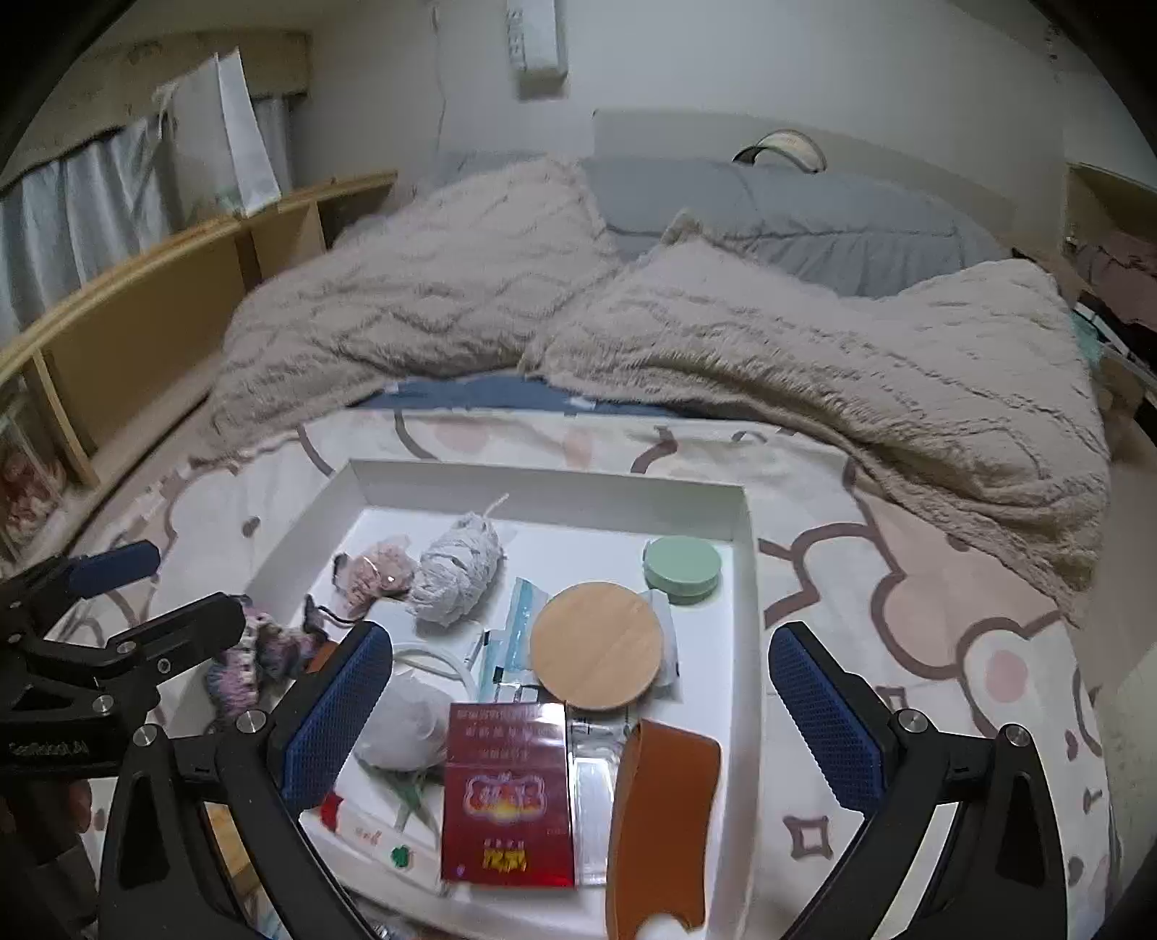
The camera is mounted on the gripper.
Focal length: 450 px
Question: The red box located at (x=507, y=789) doesn't move, so does the green disc located at (x=682, y=570) have to travel farther from the camera or closer to the camera to get to it?
Answer: Closer

Question: Would a person carrying the green disc located at (x=682, y=570) over to the red box located at (x=507, y=789) have to move it toward the right or the left side of the photo?
Answer: Left

Question: Is the green disc located at (x=682, y=570) narrow enough for the jaws at an opening of 3 inches? Yes or no?
Answer: Yes

Question: For the red box located at (x=507, y=789) to reach the green disc located at (x=682, y=570), which vertical direction in the image does it need to move?
Answer: Up

